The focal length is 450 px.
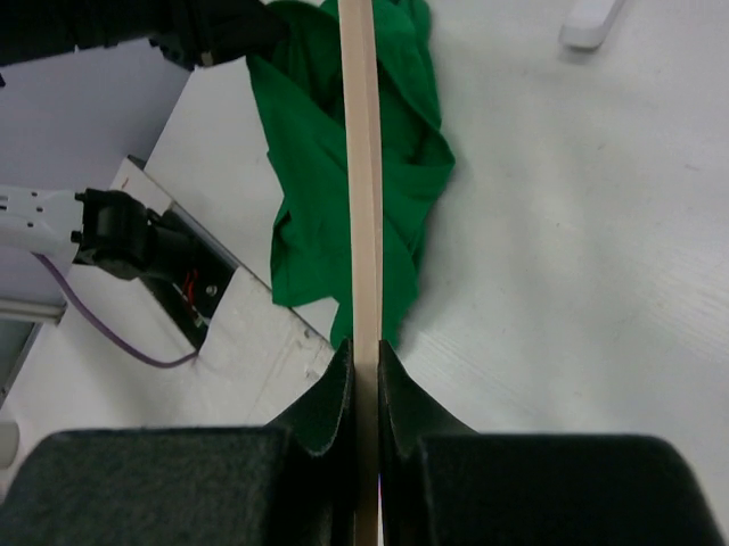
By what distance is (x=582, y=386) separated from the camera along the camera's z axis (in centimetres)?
32.1

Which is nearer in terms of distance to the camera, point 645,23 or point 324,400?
point 324,400

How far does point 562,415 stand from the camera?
32.4 cm

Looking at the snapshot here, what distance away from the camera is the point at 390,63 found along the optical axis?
1.326 feet

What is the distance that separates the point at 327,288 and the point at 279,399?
0.13m

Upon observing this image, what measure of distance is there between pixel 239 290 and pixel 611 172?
0.41 metres

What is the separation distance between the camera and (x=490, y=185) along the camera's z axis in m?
0.39

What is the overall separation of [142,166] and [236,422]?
49.2cm

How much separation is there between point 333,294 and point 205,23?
0.25m

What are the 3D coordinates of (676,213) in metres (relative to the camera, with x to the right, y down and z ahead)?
(0.212, -0.047, 0.311)

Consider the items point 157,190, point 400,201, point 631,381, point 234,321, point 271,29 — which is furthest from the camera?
point 157,190

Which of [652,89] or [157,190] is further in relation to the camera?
[157,190]

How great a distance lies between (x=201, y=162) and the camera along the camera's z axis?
25.60 inches

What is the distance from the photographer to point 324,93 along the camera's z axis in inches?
17.52

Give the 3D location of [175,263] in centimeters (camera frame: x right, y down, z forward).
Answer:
(-24.7, -2.1, 55.8)

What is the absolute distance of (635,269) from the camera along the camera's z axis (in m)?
0.32

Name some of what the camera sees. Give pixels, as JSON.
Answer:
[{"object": "pale wooden hanger", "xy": [362, 171]}]

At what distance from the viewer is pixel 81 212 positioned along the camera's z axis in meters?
0.46
